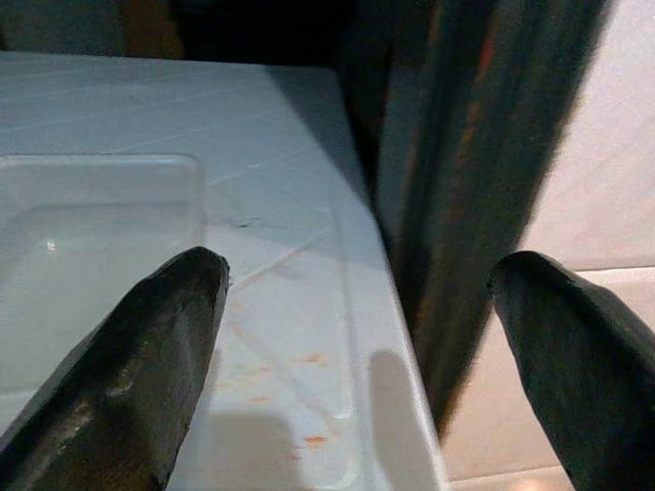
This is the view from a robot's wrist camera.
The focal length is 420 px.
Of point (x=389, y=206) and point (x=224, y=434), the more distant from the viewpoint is point (x=389, y=206).
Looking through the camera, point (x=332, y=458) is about 14.0 cm away.
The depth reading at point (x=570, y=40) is 15.0 cm.
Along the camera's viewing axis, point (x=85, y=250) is 23.0 cm out.
